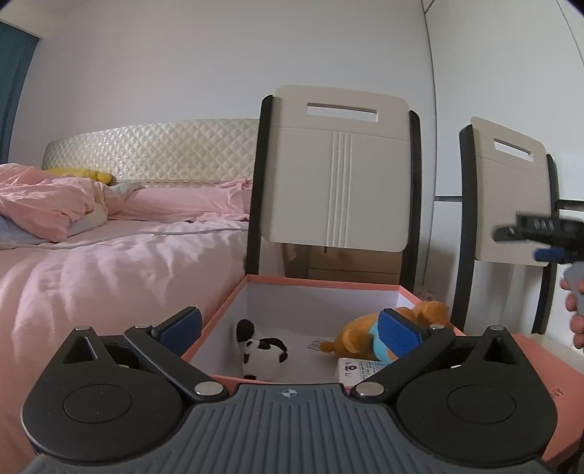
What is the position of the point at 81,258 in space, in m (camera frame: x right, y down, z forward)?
(-0.266, 0.017, 0.276)

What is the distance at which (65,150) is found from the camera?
51.84 inches

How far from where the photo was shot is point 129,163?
4.259ft

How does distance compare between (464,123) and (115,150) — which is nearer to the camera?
(464,123)

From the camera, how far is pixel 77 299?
179mm

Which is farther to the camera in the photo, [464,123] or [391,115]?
[464,123]

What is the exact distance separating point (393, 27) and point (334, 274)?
1.56 meters

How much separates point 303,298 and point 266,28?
161.1 cm

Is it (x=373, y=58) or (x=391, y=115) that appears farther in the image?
(x=373, y=58)

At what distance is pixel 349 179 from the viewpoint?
520 millimetres

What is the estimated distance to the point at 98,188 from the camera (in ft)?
2.56

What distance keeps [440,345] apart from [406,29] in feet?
6.29

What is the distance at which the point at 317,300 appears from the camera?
0.51 meters

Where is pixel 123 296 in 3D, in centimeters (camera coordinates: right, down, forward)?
(-16.0, 5.0, 22.6)

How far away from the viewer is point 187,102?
4.418ft

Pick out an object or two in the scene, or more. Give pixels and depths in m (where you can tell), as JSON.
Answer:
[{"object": "white card", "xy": [356, 369], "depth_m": 0.302}, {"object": "black-and-white panda plush", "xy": [261, 350], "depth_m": 0.346}, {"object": "open salmon-pink box", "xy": [321, 283], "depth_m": 0.511}, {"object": "blue belly", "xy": [378, 348]}]

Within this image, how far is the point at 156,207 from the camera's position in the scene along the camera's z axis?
0.94 m

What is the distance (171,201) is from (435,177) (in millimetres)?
1337
